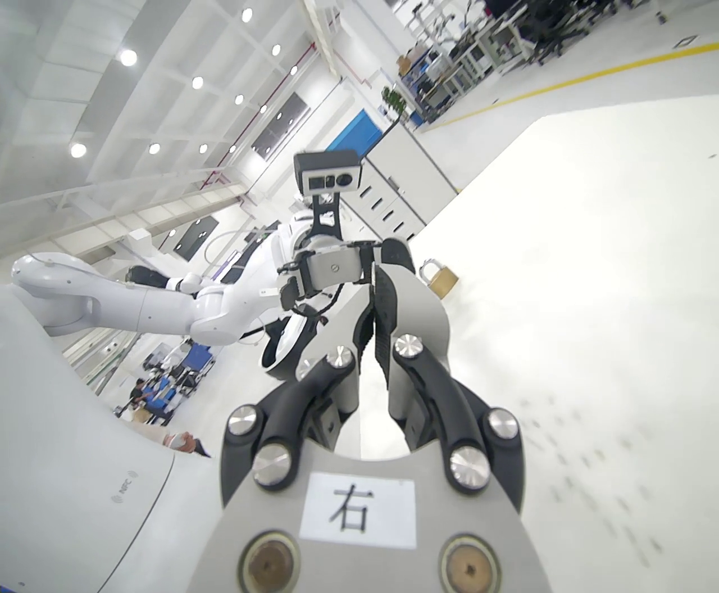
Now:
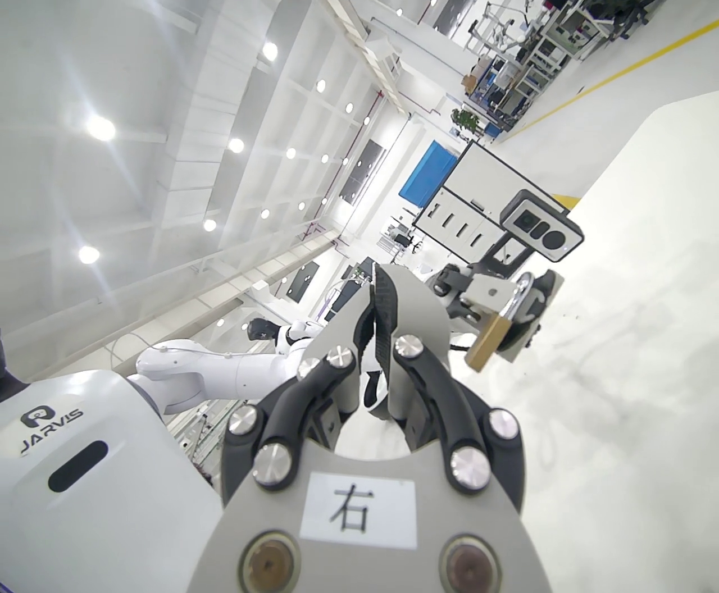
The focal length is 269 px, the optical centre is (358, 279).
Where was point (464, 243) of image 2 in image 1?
[377, 216]
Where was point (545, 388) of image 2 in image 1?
hidden
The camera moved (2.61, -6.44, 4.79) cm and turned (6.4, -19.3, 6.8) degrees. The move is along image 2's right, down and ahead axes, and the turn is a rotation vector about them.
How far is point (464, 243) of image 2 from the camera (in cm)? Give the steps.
Same point in image 1: (377, 216)
Lens distortion: small
Without the rotation = (377, 216) rotated by (-6.4, 19.3, -6.8) degrees = (466, 236)
Shift in y = 236 - 243 = -7 px, too small to triangulate
Depth by eye: about 206.1 cm
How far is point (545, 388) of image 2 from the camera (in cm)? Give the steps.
Same point in image 1: hidden, so can't triangulate
Depth by eye: about 31.1 cm
